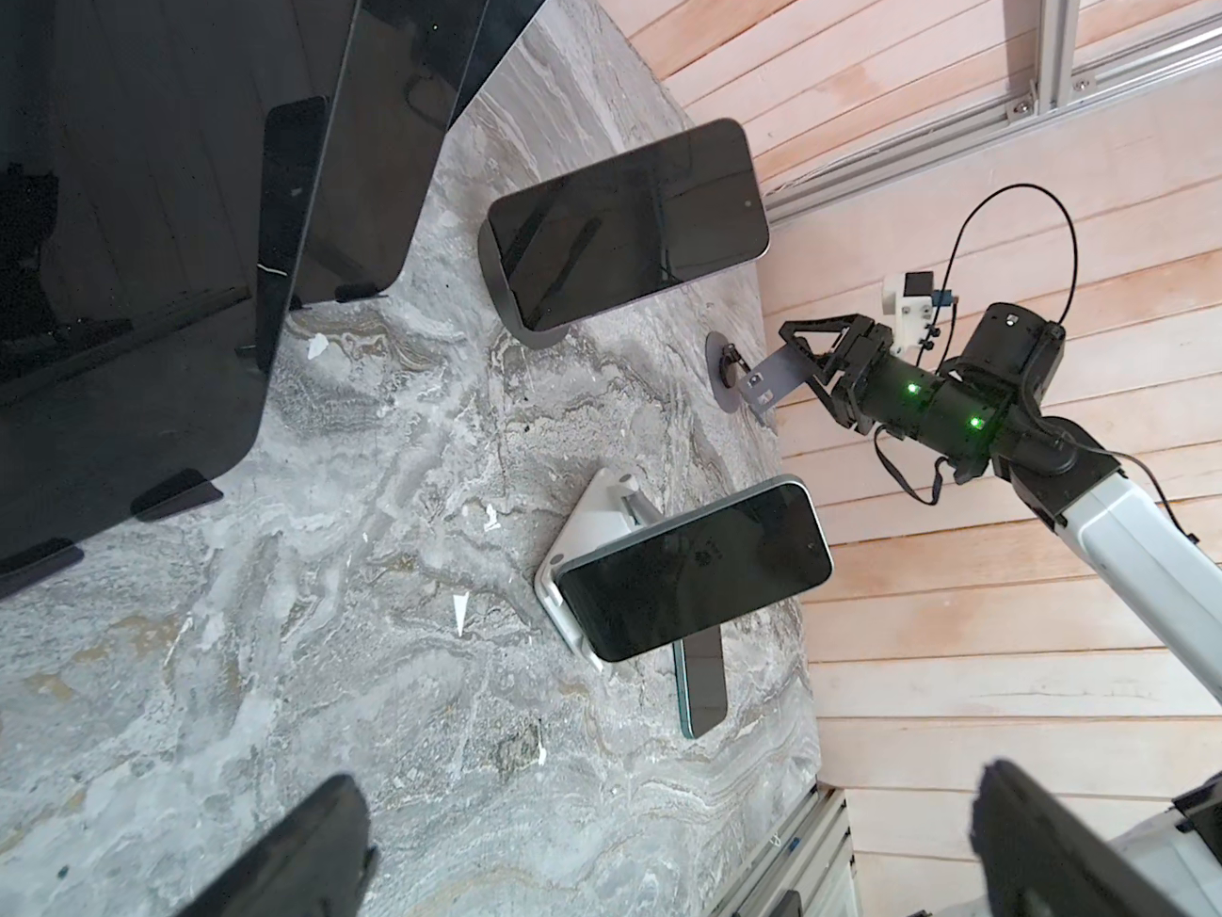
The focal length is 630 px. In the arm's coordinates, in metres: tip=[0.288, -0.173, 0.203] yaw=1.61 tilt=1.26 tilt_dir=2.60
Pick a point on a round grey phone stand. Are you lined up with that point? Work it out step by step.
Round grey phone stand: at (490, 275)
Spot straight below the gripper: (81, 798)
Error right in the image ≈ 0.110 m
Error up in the image ≈ 0.253 m
Image right, in the arm's axes = (cos(yaw), sin(yaw)) = (cos(1.61), sin(1.61)) = (-0.039, 0.999)
Image up, in the arm's axes = (-sin(yaw), cos(yaw)) = (-0.999, -0.039)
Move = error right × image right + error up × image up = 0.110 × (-0.039, 0.999) + 0.253 × (-0.999, -0.039) = (-0.257, 0.100) m
Goal = tip + move = (0.288, -0.173) + (-0.257, 0.100) = (0.031, -0.073) m
Distance to move = √((-0.257)² + 0.100²) = 0.276 m
Lined up (within 0.02 m)? 0.276 ≥ 0.02, so no
